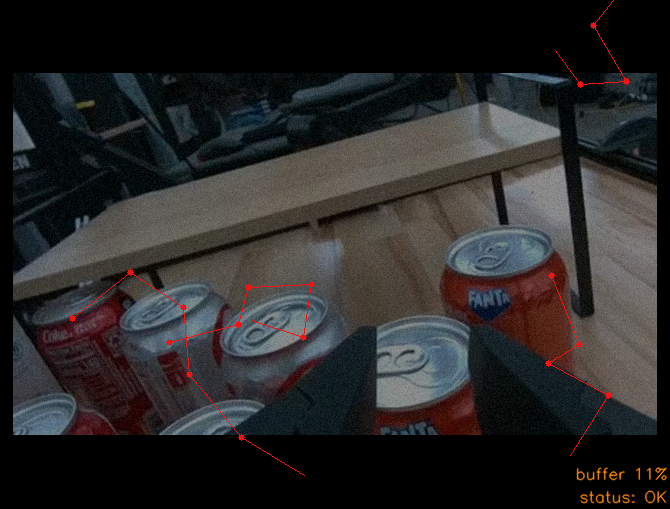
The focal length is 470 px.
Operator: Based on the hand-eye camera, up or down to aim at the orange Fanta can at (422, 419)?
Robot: down
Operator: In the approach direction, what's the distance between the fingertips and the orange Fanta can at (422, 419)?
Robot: 4 centimeters
